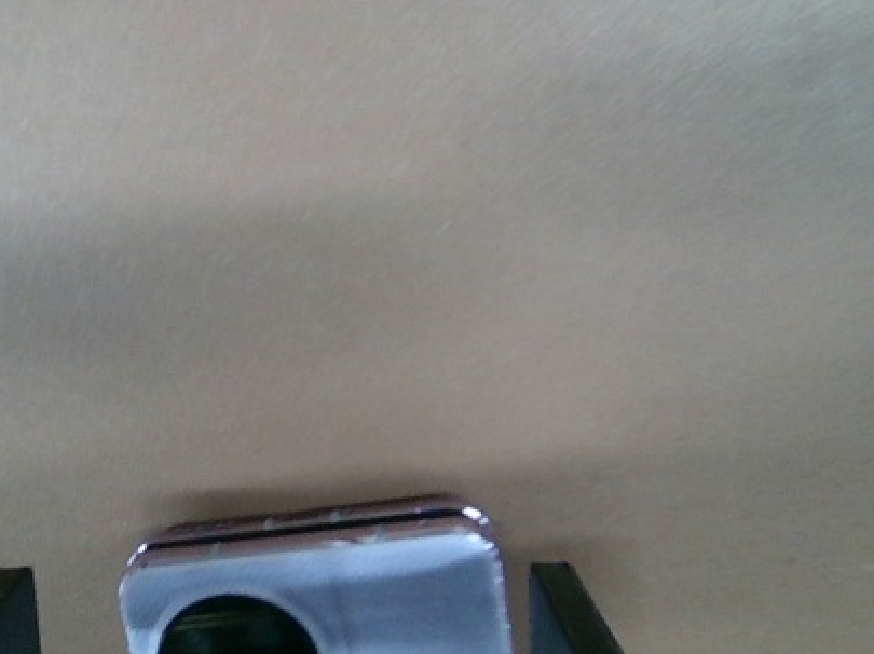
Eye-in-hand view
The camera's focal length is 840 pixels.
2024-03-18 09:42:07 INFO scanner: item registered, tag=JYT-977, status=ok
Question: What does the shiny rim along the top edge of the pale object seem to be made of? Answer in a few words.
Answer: Polished metal or glossy plastic

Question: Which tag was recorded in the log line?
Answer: The recorded tag was JYT-977.

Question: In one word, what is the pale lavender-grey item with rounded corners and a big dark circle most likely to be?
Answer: Phone

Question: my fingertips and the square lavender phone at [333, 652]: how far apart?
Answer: Roughly 1.7 centimeters

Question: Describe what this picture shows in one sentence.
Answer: A pale, shiny object with rounded corners and a dark round area lies on a plain tan surface, with dark gripper tips on either side of it.

